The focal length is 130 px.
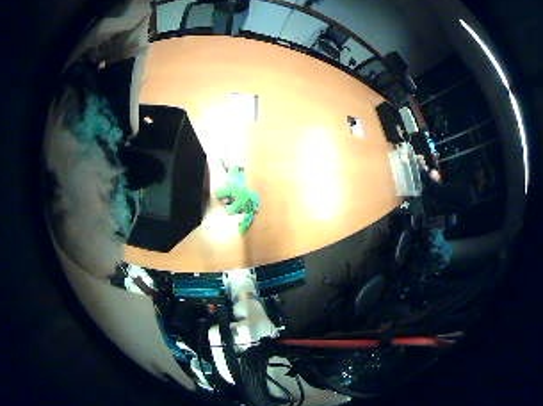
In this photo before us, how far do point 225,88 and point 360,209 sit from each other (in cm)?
101.2

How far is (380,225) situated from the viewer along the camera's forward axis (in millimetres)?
1890

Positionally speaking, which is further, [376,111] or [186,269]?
[376,111]

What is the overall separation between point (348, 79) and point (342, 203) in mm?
1181

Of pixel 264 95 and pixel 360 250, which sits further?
pixel 360 250

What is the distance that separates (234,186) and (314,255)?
1407 mm

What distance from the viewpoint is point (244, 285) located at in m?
0.529

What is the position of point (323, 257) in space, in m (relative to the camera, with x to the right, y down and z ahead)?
(0.607, 0.688, 1.543)

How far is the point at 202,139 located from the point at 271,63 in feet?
2.200

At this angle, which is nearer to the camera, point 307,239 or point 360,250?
point 307,239

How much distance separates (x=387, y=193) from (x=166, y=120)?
1.329 meters

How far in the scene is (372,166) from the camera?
770 millimetres

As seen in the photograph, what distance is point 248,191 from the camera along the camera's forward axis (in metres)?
0.462

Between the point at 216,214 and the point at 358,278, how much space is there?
233.5 centimetres

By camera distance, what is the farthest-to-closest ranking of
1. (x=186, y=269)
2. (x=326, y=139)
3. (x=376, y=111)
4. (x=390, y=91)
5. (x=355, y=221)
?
(x=390, y=91) → (x=376, y=111) → (x=355, y=221) → (x=326, y=139) → (x=186, y=269)

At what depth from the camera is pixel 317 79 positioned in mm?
633

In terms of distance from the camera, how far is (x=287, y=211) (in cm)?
57.3

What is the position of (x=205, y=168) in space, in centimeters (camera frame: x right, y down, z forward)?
(-25.4, -12.1, 46.8)

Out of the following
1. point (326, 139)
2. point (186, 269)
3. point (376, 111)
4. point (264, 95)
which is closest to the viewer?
point (186, 269)

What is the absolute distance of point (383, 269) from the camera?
6.477 feet

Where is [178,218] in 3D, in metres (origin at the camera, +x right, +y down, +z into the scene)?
(-0.188, 0.040, 0.246)

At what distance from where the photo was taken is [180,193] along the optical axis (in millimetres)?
251

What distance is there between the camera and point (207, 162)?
471 mm
